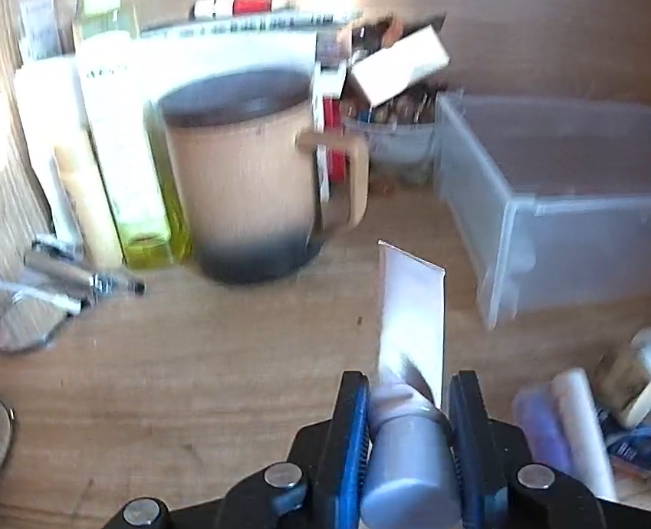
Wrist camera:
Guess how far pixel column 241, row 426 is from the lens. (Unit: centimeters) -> 20.8
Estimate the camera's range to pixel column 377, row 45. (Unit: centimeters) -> 33.0
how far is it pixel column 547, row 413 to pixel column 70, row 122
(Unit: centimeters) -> 31.1
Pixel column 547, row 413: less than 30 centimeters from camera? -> Yes.
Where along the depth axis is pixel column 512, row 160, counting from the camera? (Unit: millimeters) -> 344
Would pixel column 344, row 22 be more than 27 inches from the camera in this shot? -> No.
